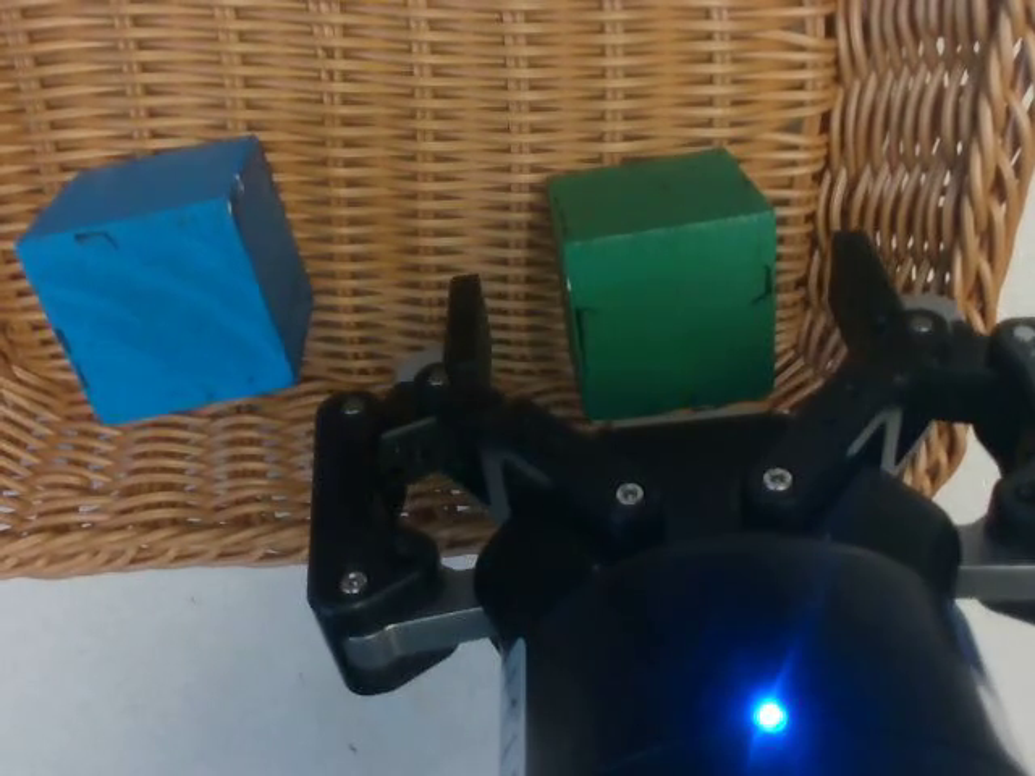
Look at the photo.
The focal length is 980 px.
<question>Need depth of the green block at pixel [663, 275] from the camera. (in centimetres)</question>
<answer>23.7</answer>
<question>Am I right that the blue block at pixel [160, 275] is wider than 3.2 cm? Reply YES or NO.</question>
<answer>YES</answer>
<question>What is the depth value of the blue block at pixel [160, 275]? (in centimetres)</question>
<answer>22.3</answer>
